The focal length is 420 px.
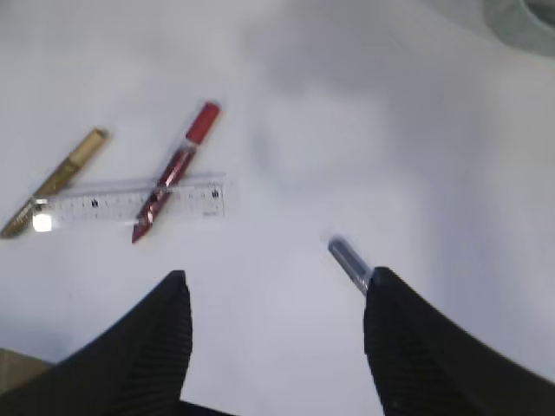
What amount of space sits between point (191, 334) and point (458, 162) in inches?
9.99

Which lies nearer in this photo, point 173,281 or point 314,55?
point 173,281

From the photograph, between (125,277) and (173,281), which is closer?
(173,281)

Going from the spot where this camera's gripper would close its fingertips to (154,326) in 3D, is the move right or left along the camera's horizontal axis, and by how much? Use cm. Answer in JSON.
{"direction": "left", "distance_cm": 2.4}

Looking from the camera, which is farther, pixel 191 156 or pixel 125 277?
pixel 125 277

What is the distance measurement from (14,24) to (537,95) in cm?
40.8

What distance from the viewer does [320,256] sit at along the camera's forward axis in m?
0.335

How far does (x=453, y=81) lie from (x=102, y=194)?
0.288 metres

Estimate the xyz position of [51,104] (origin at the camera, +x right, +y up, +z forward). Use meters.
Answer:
(-0.189, 0.073, 0.355)

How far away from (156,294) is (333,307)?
0.846 ft

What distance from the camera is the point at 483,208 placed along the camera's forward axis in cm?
31.2

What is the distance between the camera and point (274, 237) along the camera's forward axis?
1.111ft

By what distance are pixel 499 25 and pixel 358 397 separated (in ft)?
0.947

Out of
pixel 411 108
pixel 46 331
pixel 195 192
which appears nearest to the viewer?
pixel 411 108

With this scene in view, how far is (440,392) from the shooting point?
0.233ft

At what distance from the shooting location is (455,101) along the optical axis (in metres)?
0.307

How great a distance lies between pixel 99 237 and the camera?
14.26 inches

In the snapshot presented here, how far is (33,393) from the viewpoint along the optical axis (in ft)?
0.211

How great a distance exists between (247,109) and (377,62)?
0.338ft

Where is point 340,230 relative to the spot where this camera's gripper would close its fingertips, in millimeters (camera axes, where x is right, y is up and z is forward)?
(49, -5, 209)

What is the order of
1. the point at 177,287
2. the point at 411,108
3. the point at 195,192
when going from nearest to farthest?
the point at 177,287 < the point at 411,108 < the point at 195,192

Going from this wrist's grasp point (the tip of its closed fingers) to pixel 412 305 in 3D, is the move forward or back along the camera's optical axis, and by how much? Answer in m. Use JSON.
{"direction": "back", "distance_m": 0.027}

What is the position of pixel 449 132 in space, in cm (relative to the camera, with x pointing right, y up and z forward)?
(12.3, 4.3, 31.0)

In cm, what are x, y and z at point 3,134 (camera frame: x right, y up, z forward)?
(-23.4, 4.9, 36.5)

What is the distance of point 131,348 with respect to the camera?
79mm

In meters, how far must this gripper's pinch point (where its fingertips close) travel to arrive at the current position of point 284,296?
0.230

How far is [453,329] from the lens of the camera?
0.086m
